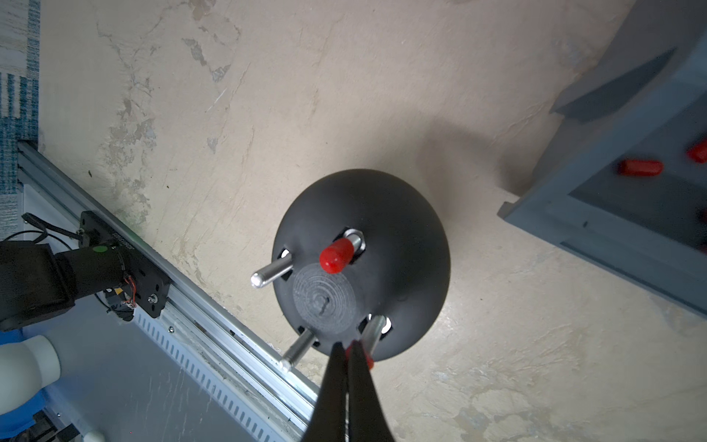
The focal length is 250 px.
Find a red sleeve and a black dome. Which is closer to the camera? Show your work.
Red sleeve: pixel (336, 255), depth ≈ 9.9 cm
Black dome: pixel (402, 229), depth ≈ 12.7 cm
Comparison: 9.9 < 12.7
Answer: red sleeve
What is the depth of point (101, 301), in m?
0.42
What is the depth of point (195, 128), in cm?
29.4
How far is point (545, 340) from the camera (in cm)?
19.7
